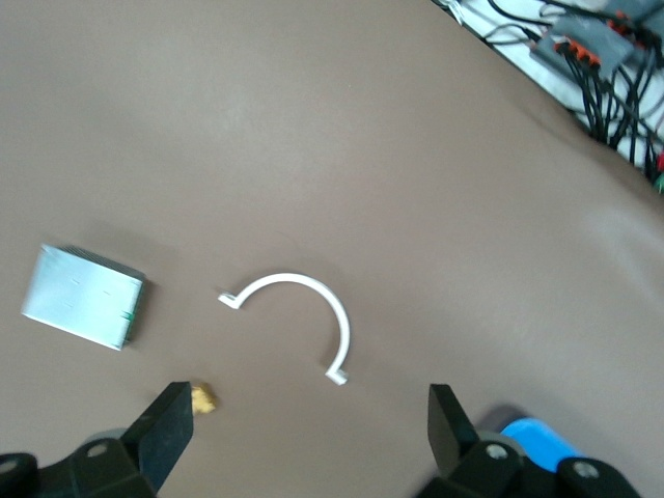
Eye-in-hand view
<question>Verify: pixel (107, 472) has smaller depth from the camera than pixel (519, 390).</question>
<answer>yes</answer>
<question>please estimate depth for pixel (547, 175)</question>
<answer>around 0.528 m</answer>
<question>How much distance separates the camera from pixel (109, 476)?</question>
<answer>around 0.096 m</answer>
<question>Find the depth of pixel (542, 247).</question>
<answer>around 0.536 m</answer>
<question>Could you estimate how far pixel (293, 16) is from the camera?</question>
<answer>around 0.512 m</answer>
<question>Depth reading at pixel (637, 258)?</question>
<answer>around 0.537 m</answer>
